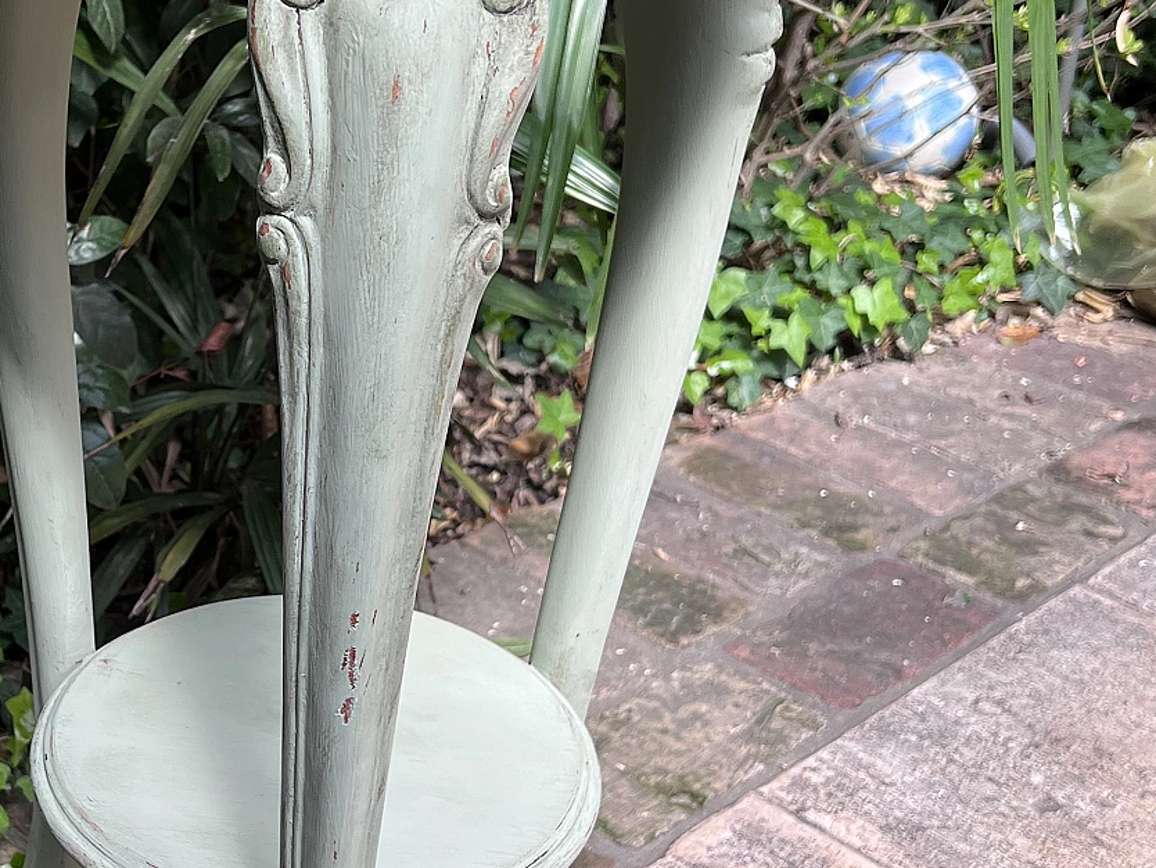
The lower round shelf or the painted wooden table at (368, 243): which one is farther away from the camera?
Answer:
The lower round shelf
